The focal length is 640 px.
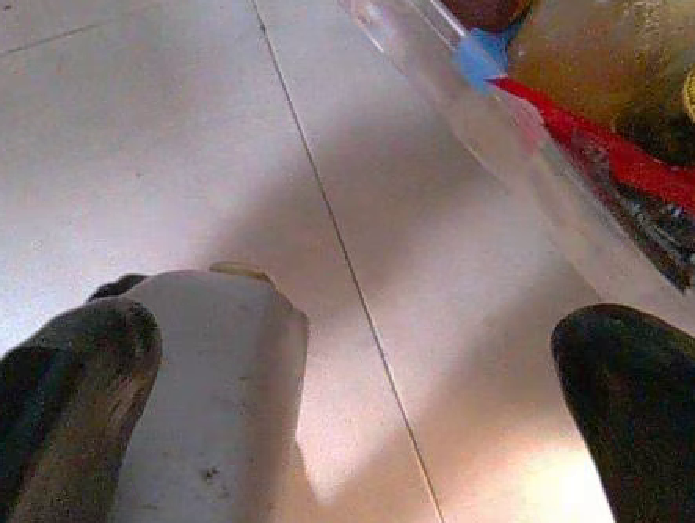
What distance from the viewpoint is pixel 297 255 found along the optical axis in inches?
23.95

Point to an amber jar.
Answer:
[623,8]

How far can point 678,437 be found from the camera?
75 millimetres

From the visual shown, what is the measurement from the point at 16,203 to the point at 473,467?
0.495 m

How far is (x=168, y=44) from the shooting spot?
631 millimetres

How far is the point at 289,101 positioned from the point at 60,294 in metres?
0.286

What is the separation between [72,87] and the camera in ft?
2.029

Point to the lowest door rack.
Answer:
(494, 104)

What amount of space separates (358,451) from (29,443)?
0.548 meters

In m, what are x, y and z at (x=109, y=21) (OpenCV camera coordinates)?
(-0.240, -0.241, 0.628)

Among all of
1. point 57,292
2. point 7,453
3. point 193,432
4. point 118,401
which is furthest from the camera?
point 57,292

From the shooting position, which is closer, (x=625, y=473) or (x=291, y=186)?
(x=625, y=473)

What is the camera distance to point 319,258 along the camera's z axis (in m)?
0.610

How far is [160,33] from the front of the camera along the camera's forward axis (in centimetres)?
63.1

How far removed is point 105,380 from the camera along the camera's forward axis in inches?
3.03

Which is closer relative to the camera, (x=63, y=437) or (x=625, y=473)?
(x=63, y=437)

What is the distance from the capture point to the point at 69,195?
594 millimetres

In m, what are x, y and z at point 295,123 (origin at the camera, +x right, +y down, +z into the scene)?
(-0.052, -0.136, 0.628)

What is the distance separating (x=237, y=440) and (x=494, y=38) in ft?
0.801
